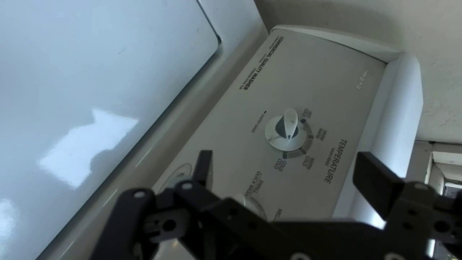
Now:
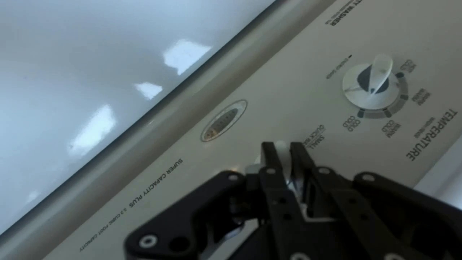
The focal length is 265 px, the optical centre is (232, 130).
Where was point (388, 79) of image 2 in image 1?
[297, 126]
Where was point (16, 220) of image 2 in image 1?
out of view
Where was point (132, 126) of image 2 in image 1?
[76, 214]
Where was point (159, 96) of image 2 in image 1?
[103, 176]
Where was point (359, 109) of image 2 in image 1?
[283, 152]
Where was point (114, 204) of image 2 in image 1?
out of view
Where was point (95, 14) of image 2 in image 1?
[30, 112]
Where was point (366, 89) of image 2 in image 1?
[284, 136]
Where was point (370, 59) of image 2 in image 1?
[280, 112]
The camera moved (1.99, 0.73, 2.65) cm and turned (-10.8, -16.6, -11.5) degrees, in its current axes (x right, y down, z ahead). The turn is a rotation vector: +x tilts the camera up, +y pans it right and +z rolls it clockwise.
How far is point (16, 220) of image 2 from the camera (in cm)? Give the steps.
Same point in image 1: out of view, so can't triangulate
Estimated depth ≈ 21.0 cm
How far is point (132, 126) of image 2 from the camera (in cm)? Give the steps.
Same point in image 1: (76, 214)
Lens distortion: small
With the camera's turn undone = (76, 214) rotated by (10.8, 16.6, 11.5) degrees = (162, 134)
Shift in x = 162 − 132 = 30 px
Pixels from centre = 162 − 232 = -70 px
Depth = (focal length × move right − pixels from centre × move ahead) / shift = (265 × 1.99 − (-70) × 2.65) / 30 = (527.35 − (-185.5)) / 30 = 712.85 / 30 = 23.8 cm
